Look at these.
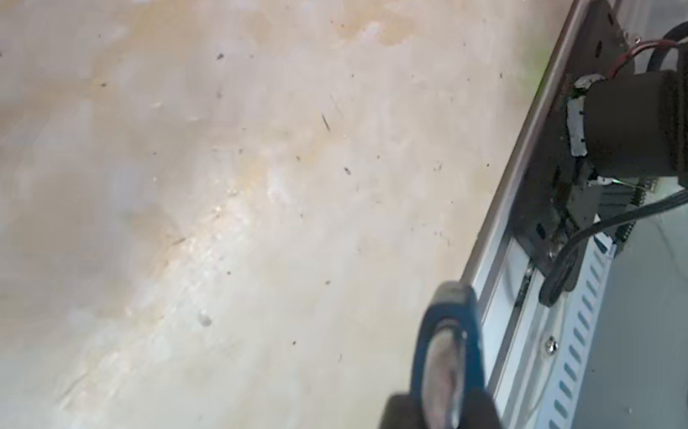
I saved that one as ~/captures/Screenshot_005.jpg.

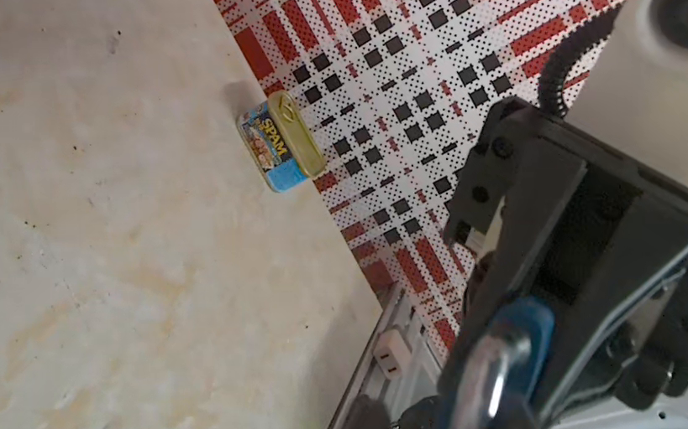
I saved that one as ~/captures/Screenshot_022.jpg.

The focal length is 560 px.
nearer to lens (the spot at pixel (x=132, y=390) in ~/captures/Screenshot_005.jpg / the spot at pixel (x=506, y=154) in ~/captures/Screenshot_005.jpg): The spot at pixel (x=132, y=390) in ~/captures/Screenshot_005.jpg.
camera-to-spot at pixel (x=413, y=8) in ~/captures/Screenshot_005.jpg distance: 0.265m.
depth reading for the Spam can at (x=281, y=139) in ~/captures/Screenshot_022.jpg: 0.647m.
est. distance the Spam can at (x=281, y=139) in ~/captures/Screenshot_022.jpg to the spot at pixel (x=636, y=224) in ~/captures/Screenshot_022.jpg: 0.521m.
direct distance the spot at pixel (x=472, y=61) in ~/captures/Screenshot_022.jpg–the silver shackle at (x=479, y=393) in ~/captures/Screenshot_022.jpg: 0.662m.
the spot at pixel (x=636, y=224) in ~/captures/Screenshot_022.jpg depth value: 0.156m.
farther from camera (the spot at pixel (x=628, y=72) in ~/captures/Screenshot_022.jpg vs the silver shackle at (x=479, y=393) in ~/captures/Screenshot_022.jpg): The spot at pixel (x=628, y=72) in ~/captures/Screenshot_022.jpg.
